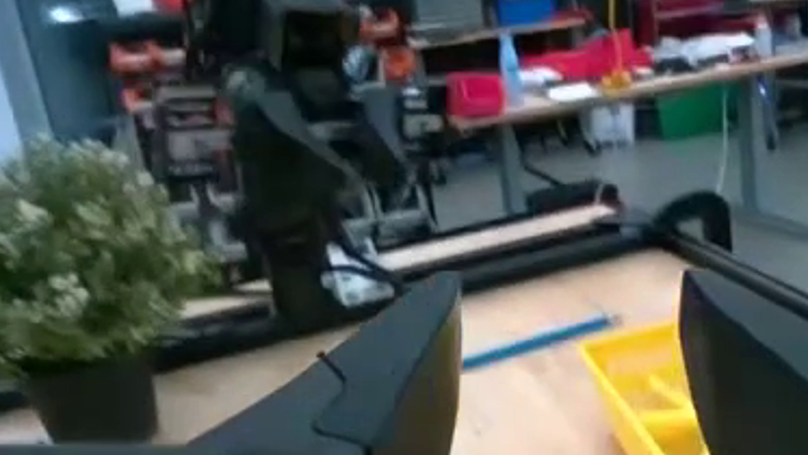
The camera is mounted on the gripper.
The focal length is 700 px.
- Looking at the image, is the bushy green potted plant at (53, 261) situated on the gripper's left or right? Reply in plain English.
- Relative to my fingers, the bushy green potted plant at (53, 261) is on my left.
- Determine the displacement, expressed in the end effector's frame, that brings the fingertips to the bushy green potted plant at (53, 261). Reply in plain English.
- The hand-frame displacement from the fingertips to the bushy green potted plant at (53, 261) is 29.1 centimeters left, 14.4 centimeters down and 28.7 centimeters forward.
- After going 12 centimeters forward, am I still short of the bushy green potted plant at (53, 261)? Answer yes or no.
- yes
